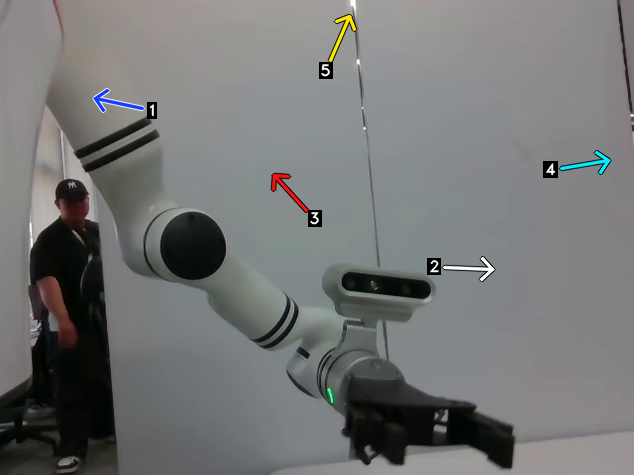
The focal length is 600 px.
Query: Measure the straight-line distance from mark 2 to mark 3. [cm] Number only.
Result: 35.8
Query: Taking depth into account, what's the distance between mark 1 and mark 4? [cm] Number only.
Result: 73.2
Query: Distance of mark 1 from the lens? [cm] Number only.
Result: 46.5
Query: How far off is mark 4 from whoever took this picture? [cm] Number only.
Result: 89.1
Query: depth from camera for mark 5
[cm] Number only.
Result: 91.2
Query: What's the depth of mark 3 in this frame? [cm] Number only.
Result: 91.3
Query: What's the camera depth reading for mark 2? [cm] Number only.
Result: 90.0
